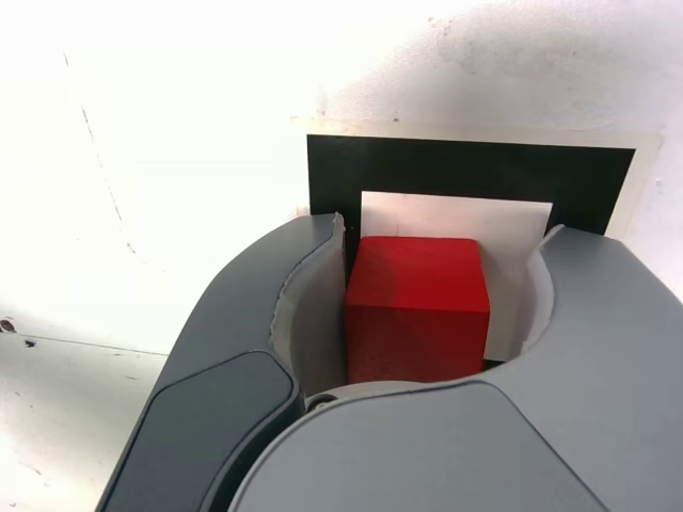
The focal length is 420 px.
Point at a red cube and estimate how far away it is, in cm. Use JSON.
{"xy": [416, 308], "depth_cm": 11.5}
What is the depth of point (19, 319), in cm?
20.8
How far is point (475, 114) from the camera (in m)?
0.122
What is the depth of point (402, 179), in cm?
13.7
